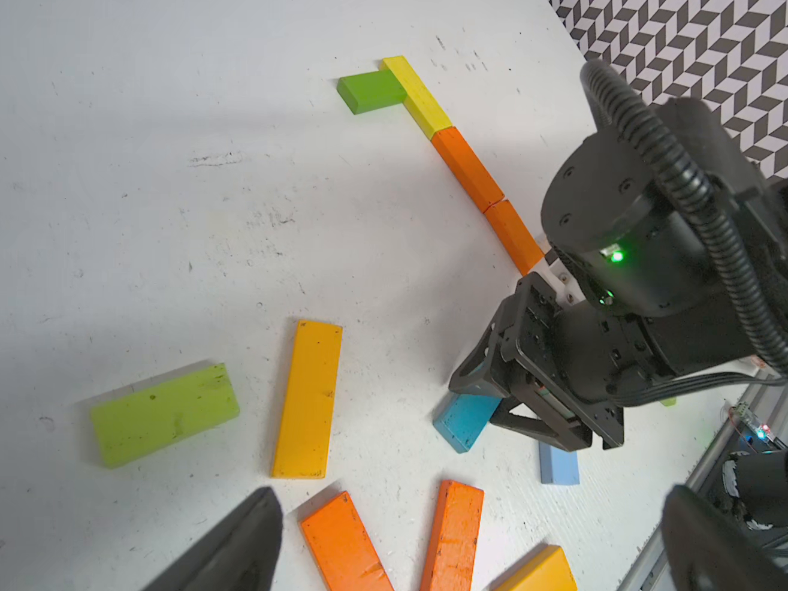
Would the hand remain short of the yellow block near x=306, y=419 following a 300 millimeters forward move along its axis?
No.
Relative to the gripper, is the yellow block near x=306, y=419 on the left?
Yes.
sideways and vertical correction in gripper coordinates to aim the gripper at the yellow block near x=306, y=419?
Left by 87 millimeters, down by 101 millimeters.
